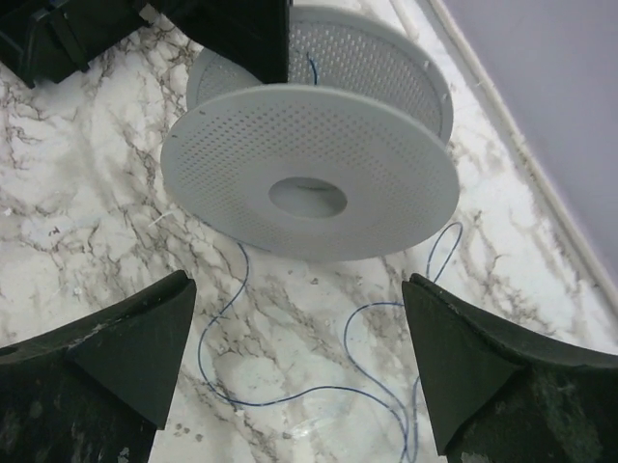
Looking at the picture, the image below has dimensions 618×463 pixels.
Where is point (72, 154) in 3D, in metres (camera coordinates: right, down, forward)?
(-0.237, -0.079, 0.371)

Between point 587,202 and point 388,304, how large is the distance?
272 mm

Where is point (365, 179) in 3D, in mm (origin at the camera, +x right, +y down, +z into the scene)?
(32, -33, 228)

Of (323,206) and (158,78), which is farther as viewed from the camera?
(158,78)

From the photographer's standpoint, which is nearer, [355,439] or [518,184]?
[355,439]

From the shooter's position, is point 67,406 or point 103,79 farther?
point 103,79

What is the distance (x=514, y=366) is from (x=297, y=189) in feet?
0.70

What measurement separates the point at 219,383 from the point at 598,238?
44.5 cm

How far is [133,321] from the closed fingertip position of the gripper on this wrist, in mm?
65

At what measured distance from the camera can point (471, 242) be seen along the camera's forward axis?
16.25 inches

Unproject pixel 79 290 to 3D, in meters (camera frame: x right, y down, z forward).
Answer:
(-0.207, 0.050, 0.333)

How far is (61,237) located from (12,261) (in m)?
0.04

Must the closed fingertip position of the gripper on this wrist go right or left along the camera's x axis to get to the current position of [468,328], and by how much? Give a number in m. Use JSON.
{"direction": "right", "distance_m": 0.043}

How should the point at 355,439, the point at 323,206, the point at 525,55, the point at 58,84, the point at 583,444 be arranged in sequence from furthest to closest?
1. the point at 525,55
2. the point at 58,84
3. the point at 355,439
4. the point at 323,206
5. the point at 583,444

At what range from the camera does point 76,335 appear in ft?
0.29

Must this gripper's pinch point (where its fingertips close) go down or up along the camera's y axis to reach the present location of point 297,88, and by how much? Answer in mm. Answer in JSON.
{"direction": "up", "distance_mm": 89}

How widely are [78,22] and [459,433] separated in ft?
1.47

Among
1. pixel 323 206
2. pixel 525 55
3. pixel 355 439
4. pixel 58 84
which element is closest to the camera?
pixel 323 206

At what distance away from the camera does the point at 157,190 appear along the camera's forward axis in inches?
14.70

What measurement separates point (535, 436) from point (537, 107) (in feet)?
1.62

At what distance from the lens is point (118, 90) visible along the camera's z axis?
0.40 meters

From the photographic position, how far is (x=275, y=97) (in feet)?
0.60

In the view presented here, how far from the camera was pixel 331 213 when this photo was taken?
10.81 inches

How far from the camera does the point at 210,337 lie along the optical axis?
339 mm

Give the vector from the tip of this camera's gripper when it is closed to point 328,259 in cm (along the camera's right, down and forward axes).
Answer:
(2.1, 0.4, 19.1)

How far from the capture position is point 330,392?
0.34m

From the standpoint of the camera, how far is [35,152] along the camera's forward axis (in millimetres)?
366
